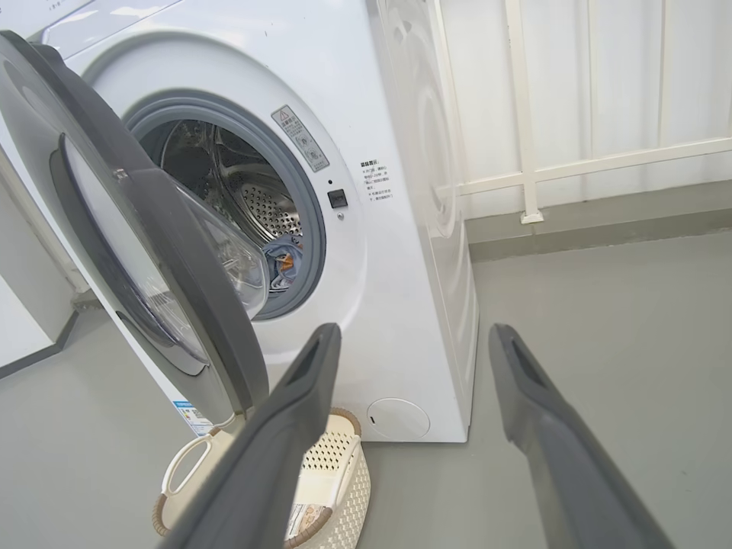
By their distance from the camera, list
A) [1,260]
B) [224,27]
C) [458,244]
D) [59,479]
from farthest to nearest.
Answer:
[1,260] > [59,479] > [458,244] > [224,27]

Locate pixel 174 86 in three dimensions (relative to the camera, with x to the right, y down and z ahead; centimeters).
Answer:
(-22.6, -22.2, 45.4)

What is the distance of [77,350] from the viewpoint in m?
1.545

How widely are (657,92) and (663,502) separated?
1.052 m

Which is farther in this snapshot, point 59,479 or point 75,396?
point 75,396

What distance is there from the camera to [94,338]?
1.587 m

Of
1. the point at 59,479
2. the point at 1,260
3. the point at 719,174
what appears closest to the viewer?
the point at 59,479

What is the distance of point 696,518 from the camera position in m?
0.405

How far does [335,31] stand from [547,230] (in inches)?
37.99

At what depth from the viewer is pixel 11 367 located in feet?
5.072

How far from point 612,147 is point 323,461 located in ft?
3.765

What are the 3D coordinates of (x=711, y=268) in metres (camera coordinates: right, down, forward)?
(0.852, -0.016, 0.831)

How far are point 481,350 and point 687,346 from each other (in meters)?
0.387

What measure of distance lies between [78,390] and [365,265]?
122.5 centimetres

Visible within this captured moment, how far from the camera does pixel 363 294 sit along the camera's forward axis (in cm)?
50.3

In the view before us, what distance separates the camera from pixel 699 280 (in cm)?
79.8

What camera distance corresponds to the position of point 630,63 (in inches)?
36.97

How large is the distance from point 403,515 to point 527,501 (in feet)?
0.586

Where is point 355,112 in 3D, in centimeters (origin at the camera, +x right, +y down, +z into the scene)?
(-1.1, -17.0, 39.1)

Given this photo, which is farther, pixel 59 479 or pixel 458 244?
pixel 59 479

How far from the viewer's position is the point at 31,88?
0.927 feet

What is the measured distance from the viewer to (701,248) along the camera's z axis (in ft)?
2.997

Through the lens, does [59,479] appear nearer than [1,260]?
Yes
